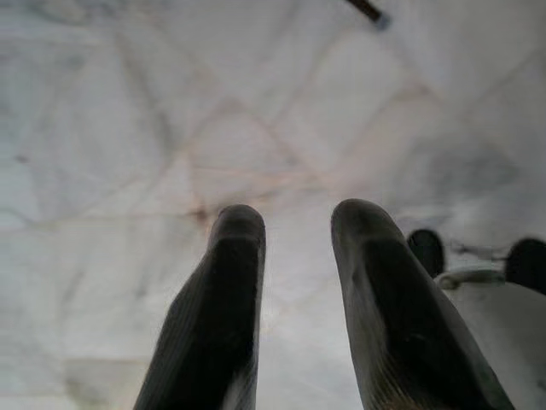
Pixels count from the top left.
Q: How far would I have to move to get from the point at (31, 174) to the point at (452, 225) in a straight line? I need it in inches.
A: 37.3 in
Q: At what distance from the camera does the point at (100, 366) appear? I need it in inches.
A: 32.2 in
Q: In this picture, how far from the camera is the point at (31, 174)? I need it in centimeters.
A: 84.2 cm
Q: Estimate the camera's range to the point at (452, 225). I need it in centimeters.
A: 62.4 cm
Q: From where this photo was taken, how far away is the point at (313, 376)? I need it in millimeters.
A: 689 mm
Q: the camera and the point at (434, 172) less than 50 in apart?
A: Yes
